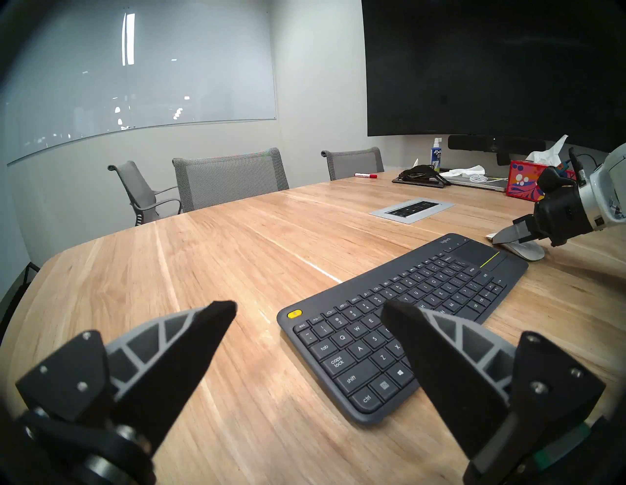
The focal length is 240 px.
Which of the mouse at (526, 251) and the surface at (149, 175) is at the front, depth-wise? Answer: mouse at (526, 251)
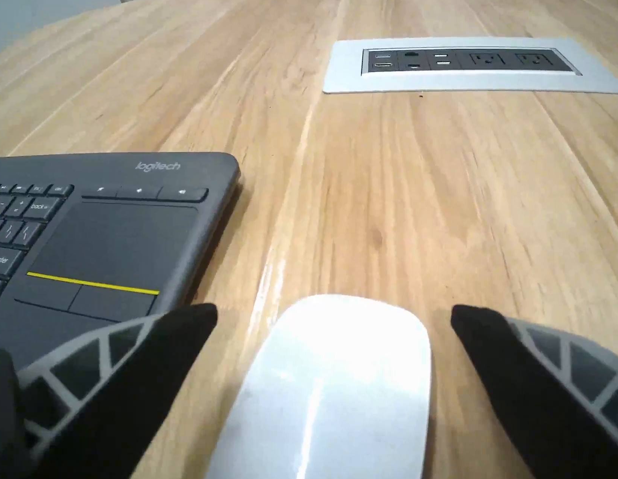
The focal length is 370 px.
Which of the glossy white mouse at (323, 419) and the dark grey keyboard at (34, 229) is at the front, depth-wise? Answer: glossy white mouse
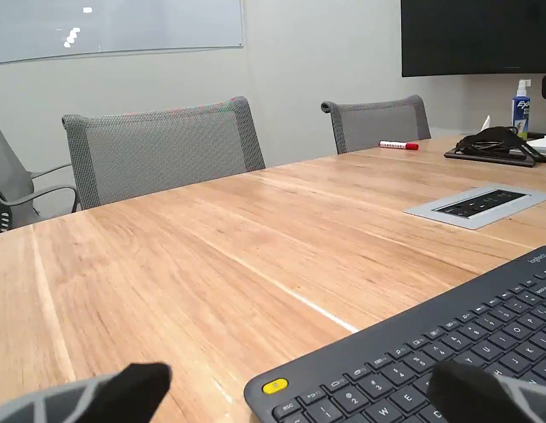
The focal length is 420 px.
Which of the surface at (315, 408) and the surface at (346, 210) is at the front, depth-wise? Answer: surface at (315, 408)
